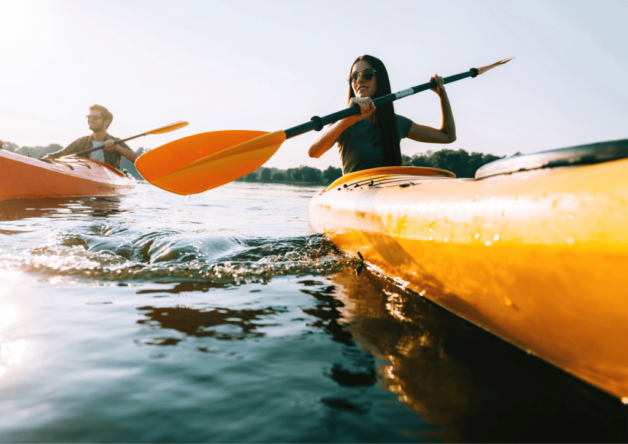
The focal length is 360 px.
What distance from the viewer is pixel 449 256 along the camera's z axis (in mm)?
1776

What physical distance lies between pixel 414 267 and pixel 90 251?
2704 mm

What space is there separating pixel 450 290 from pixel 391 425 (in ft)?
3.05

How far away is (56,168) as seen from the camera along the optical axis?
25.1 feet

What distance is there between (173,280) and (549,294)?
2271 millimetres

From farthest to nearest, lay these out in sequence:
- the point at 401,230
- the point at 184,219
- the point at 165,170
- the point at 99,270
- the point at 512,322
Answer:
the point at 184,219 → the point at 165,170 → the point at 99,270 → the point at 401,230 → the point at 512,322

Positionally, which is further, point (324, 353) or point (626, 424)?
point (324, 353)

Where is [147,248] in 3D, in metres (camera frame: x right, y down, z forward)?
(-1.59, 0.25, 3.47)

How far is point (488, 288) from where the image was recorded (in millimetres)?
1572

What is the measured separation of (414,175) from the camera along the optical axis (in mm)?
3262

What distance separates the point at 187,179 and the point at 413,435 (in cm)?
284

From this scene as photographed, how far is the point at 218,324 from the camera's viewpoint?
188 centimetres

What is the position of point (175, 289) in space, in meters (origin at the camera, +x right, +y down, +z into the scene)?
(-0.92, 0.45, 2.44)

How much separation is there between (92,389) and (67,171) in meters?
8.25

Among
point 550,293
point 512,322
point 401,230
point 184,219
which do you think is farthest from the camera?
point 184,219

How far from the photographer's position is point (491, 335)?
5.80ft

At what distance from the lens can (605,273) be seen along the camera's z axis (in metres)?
1.08

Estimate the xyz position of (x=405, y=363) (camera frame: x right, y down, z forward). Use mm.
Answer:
(386, 598, 1535)

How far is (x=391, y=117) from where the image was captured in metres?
4.08

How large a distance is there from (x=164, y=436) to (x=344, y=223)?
247cm

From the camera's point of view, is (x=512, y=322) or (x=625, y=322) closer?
(x=625, y=322)

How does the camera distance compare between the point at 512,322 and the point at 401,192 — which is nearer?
the point at 512,322

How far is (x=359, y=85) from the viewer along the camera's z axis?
13.5 feet
